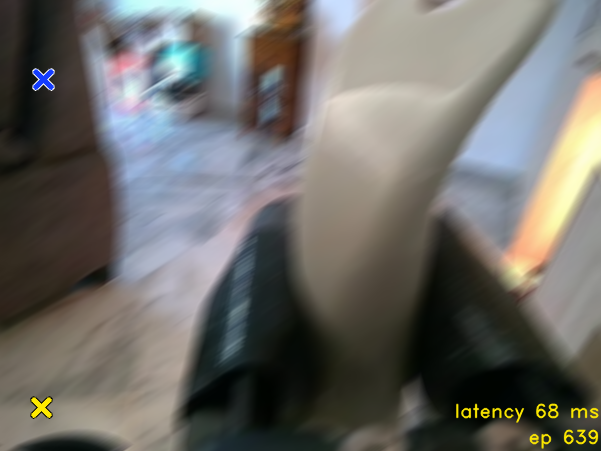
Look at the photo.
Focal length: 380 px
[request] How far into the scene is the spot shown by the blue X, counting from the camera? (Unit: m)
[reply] Around 0.847 m
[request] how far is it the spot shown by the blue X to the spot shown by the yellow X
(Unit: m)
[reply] Around 0.733 m
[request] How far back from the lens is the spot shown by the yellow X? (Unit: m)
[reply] Around 0.855 m
